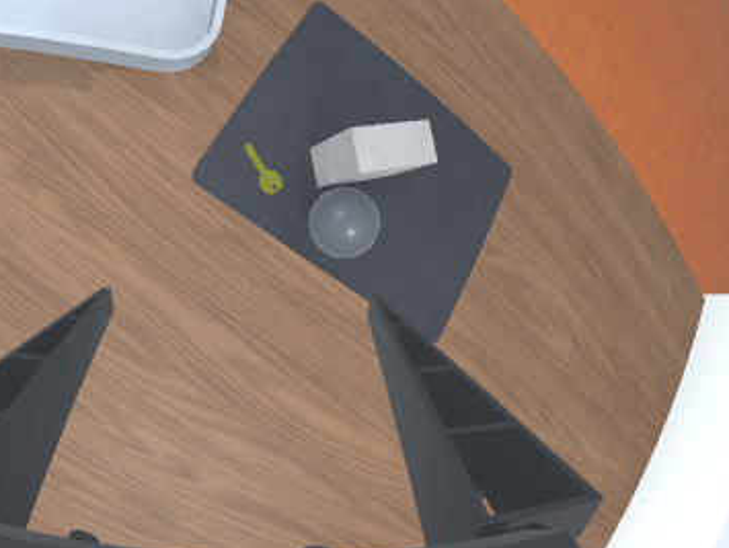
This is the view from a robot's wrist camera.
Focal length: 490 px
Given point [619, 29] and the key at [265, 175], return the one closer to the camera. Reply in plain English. The nearer to the camera, of point [619, 29] and the key at [265, 175], is the key at [265, 175].
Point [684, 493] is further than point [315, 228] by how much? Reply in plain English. Along the optical axis, point [684, 493] is offset behind point [315, 228] by 265mm.
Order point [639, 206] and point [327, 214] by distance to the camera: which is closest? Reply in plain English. Weighing point [639, 206] against point [327, 214] for camera distance, the nearer is point [327, 214].
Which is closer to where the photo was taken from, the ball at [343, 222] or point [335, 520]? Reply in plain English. Of the ball at [343, 222] and point [335, 520], the camera is closer to the ball at [343, 222].
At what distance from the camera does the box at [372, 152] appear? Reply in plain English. From where the picture was taken, the box at [372, 152] is about 349mm away.
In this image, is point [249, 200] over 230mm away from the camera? Yep
